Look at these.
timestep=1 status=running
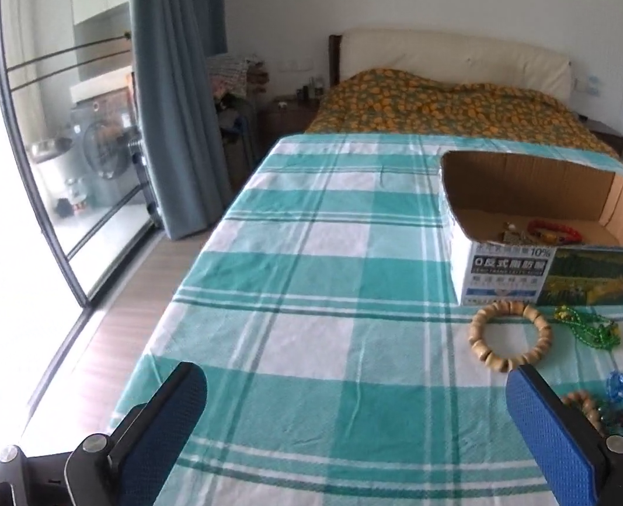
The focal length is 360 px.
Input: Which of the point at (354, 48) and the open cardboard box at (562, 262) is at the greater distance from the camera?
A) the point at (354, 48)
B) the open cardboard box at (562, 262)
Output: A
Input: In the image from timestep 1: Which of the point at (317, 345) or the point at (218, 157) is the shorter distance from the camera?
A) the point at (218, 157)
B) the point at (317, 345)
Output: B
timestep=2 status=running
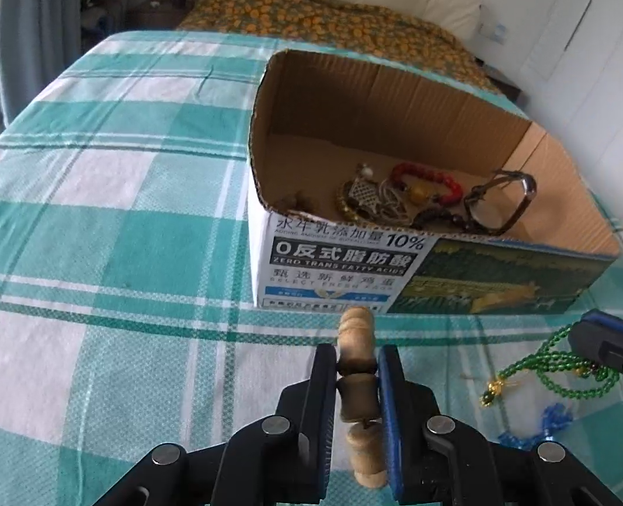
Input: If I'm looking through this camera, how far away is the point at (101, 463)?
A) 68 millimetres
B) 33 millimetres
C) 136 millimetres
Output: C
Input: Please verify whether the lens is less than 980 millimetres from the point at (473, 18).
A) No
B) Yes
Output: A
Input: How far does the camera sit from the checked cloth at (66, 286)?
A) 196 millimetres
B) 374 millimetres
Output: A
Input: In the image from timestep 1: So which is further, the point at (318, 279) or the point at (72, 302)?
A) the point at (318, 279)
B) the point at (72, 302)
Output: B
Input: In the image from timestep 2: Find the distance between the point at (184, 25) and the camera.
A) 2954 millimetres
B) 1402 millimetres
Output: B
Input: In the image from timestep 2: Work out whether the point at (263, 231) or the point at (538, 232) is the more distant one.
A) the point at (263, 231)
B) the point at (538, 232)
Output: B
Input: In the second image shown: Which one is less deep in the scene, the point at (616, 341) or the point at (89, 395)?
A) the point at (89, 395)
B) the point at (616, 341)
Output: B
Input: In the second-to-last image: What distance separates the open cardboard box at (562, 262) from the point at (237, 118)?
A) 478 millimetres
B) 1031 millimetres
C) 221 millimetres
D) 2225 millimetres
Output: D
